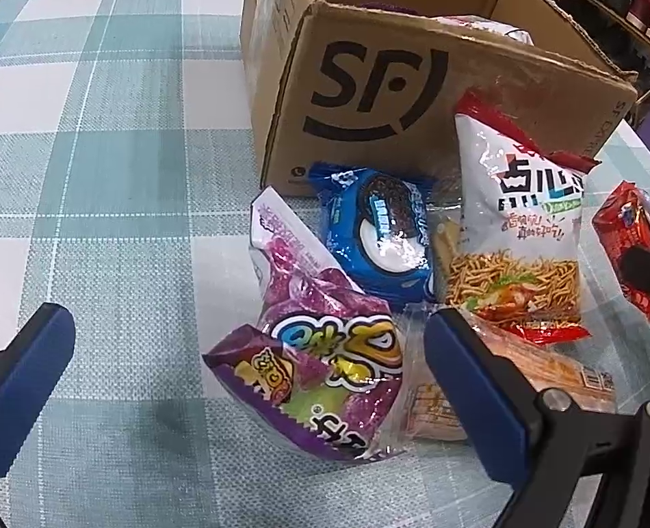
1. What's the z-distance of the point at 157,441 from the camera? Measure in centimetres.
It's roughly 13.2cm from the lens.
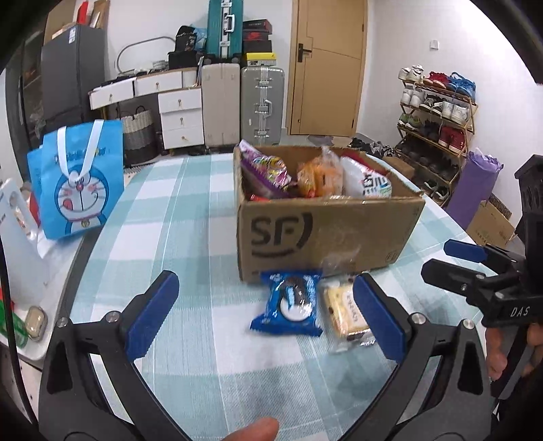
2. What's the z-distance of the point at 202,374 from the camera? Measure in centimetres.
It's roughly 13.5cm from the lens.
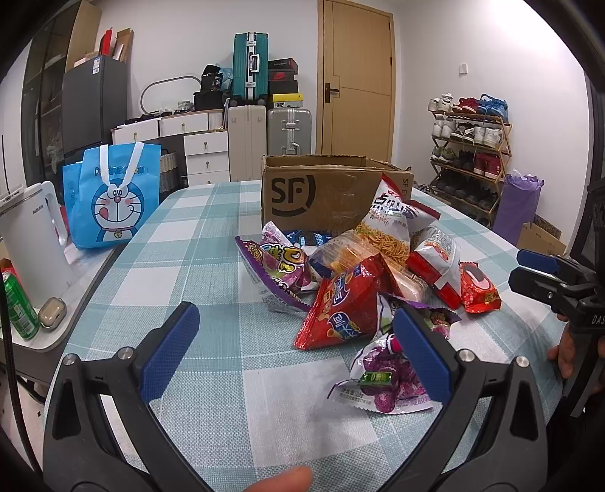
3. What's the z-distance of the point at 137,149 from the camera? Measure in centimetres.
It's roughly 44.7cm from the lens.
